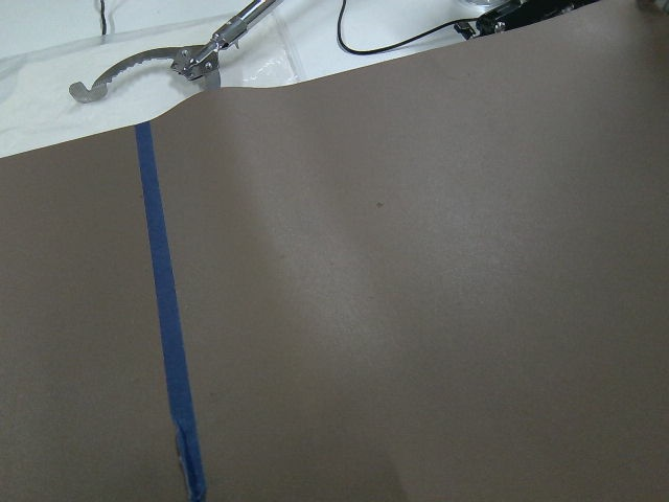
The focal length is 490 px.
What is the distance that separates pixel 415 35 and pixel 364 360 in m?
0.431

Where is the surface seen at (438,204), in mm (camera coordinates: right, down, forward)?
(57, -27, 269)

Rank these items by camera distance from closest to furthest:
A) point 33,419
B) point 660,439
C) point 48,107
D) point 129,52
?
1. point 660,439
2. point 33,419
3. point 48,107
4. point 129,52

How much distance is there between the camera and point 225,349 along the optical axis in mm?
230

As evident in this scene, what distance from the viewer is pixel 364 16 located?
1.827 ft

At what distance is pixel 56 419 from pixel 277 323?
10.7 centimetres

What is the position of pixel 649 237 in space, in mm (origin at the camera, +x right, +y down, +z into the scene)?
(160, -8, 247)

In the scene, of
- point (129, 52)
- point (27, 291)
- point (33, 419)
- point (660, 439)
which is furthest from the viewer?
point (129, 52)

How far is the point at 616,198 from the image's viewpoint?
0.860 feet

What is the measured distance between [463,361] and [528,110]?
17.4cm

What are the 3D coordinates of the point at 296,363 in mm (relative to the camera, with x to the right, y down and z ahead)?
(-18, 51, 224)

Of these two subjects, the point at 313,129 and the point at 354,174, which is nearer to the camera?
the point at 354,174

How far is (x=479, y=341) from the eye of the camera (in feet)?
0.735

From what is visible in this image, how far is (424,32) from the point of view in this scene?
535mm

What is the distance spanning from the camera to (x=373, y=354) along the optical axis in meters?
0.224

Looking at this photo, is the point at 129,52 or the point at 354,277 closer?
the point at 354,277

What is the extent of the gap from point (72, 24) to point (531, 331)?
0.619 metres

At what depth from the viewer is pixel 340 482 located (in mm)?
196

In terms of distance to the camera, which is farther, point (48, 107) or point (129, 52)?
point (129, 52)

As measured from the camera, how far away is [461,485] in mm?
192

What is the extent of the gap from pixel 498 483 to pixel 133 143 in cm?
27.7

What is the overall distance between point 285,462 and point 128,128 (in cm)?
23.4

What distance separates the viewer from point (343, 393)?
0.215 meters
